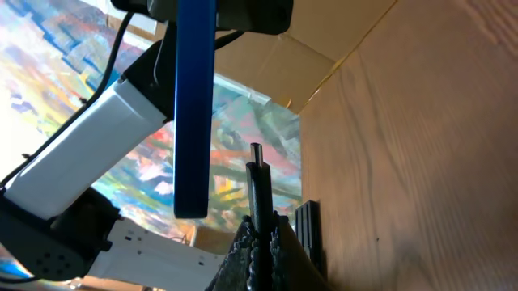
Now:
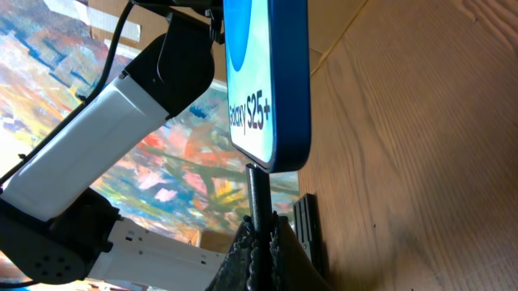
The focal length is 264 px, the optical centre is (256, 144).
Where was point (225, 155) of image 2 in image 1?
[228, 154]
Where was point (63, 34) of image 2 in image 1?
[79, 20]
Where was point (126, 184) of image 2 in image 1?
[127, 174]
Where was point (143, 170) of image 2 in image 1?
[145, 161]
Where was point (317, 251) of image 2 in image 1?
[317, 259]
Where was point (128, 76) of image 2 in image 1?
moved
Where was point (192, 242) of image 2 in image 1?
[187, 236]
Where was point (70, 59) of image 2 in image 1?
[83, 46]
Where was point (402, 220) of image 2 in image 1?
[407, 236]
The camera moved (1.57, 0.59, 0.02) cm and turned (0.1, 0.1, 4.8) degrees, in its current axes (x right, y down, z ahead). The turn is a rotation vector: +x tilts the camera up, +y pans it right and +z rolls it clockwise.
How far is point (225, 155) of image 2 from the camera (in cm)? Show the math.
Same point in image 1: (228, 154)
Lens distortion: small
Corrected for the turn = (228, 154) rotated by (-0.1, -0.1, -4.8) degrees = (228, 157)
Disparity in x = 228 − 225 = 3 px, too small to triangulate
Depth by eye ≈ 107.8 cm
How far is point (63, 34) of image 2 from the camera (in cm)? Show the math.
Same point in image 1: (79, 20)
Lens distortion: small
Corrected for the turn = (79, 20) rotated by (-0.1, -0.1, -4.8) degrees = (69, 36)
Disparity in x = 69 − 63 = 6 px, too small to triangulate
Depth by eye ≈ 69.8 cm
